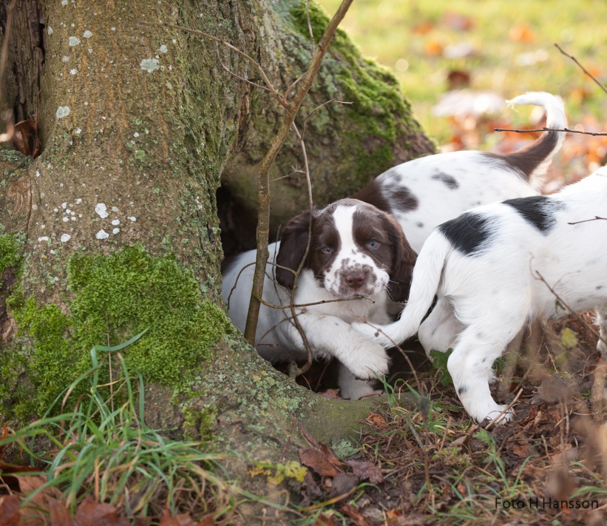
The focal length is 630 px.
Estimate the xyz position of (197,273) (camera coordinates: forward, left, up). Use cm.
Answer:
(298, 50, -5)

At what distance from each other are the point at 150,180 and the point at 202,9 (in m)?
1.07

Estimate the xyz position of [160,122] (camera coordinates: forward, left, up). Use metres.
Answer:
(3.05, 0.69, 0.68)

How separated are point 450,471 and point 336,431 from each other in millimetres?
510

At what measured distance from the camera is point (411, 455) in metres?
2.64

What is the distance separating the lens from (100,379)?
2686 mm

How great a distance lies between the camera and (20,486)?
89.4 inches

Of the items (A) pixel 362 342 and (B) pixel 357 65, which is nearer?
(A) pixel 362 342

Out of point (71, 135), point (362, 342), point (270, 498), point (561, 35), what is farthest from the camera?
point (561, 35)

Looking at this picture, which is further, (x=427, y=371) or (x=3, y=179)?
(x=427, y=371)

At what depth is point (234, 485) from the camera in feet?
7.55

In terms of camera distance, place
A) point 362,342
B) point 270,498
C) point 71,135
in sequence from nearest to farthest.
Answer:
point 270,498
point 71,135
point 362,342

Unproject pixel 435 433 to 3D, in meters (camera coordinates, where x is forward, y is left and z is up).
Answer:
(2.77, -0.58, -0.75)

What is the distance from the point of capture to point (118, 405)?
2.66 meters

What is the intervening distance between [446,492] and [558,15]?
8564mm

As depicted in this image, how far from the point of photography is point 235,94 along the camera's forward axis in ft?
12.1

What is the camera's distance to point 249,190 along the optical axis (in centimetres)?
459

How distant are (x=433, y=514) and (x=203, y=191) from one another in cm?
182

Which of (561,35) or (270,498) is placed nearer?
(270,498)

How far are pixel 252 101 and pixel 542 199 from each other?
1.86 meters

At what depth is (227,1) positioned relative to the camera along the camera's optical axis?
3541mm

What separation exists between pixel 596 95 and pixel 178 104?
5.58 meters

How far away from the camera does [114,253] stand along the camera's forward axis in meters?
2.82
